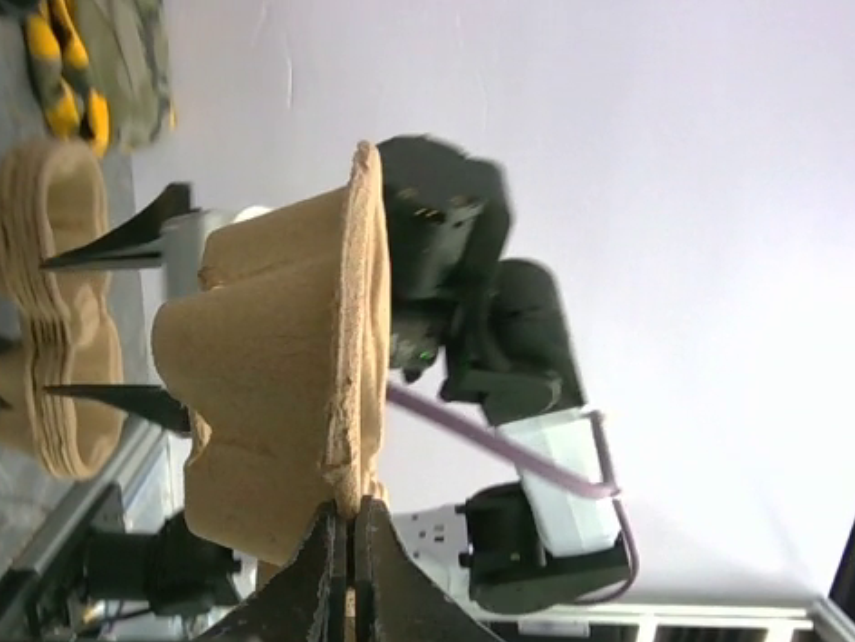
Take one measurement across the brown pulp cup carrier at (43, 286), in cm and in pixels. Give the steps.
Physical size ≈ 20.3 cm
Endpoints: (17, 148), (79, 477)
Apparent size = √((79 - 17)² + (477 - 148)²) = 335 px
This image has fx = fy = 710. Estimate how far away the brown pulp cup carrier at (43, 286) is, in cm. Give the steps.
Distance from the camera = focal length × physical size / apparent size = 710 × 20.3 / 335 = 43.0 cm
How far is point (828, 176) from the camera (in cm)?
78.6
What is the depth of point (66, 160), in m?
0.425
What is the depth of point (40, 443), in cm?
44.9
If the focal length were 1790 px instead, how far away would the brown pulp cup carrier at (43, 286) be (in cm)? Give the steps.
Distance from the camera = focal length × physical size / apparent size = 1790 × 20.3 / 335 = 108.5 cm
